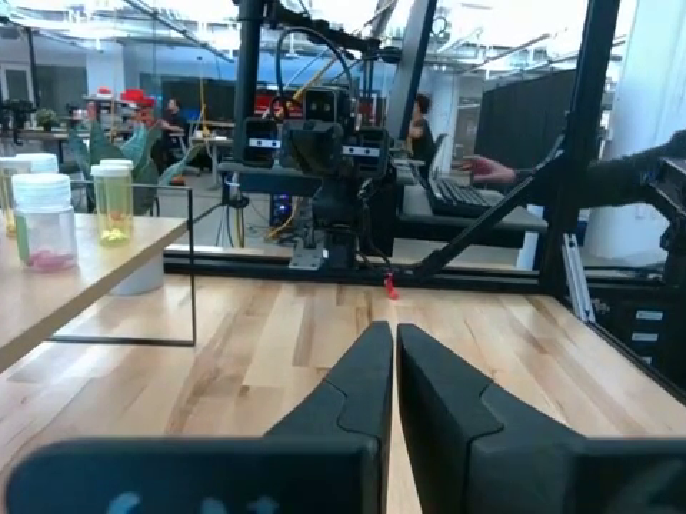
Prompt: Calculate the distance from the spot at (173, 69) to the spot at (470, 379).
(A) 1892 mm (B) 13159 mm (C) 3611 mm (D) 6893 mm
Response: C

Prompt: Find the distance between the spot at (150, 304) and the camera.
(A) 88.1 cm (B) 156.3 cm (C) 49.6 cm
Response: C

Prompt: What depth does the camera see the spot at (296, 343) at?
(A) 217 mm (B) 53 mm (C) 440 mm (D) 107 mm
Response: C

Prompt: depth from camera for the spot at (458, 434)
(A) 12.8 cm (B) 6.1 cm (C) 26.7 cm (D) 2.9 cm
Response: B

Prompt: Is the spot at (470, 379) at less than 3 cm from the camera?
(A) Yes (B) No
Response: B

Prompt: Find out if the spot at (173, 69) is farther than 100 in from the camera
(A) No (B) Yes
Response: B

